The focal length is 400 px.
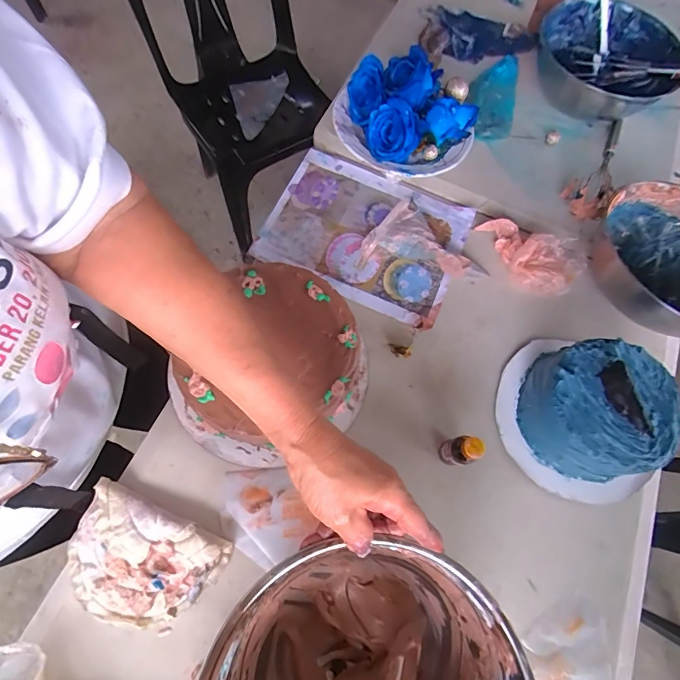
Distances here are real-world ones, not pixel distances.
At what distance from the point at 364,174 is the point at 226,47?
82.2cm

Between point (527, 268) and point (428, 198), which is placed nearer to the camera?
point (527, 268)

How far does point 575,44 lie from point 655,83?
0.555 feet

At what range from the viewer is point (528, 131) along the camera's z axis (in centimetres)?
69.8

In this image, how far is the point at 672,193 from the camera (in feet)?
1.80

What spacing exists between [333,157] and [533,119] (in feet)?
1.26

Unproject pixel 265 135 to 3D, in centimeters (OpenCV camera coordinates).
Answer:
(-23.0, -64.0, 127.1)

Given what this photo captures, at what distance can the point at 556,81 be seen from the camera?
668 mm

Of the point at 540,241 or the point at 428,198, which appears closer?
the point at 540,241

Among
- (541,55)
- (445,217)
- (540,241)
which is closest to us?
(540,241)

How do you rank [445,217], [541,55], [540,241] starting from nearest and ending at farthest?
[540,241], [445,217], [541,55]

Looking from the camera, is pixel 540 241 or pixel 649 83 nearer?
pixel 540 241

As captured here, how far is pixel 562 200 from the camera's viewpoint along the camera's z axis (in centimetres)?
61.5

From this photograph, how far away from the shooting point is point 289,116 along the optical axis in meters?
1.19

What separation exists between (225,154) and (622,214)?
3.918 feet

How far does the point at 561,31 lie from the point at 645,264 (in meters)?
0.48

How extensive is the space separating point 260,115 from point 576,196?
1.00m

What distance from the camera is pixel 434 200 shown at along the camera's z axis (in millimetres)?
613

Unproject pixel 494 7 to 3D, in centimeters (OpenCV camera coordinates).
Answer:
(32.9, -70.3, 84.9)

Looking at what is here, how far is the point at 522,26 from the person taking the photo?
767 mm

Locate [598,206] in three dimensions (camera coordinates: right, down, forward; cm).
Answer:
(37.5, -19.4, 56.9)

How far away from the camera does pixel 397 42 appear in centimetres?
83.3

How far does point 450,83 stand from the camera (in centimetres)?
62.9
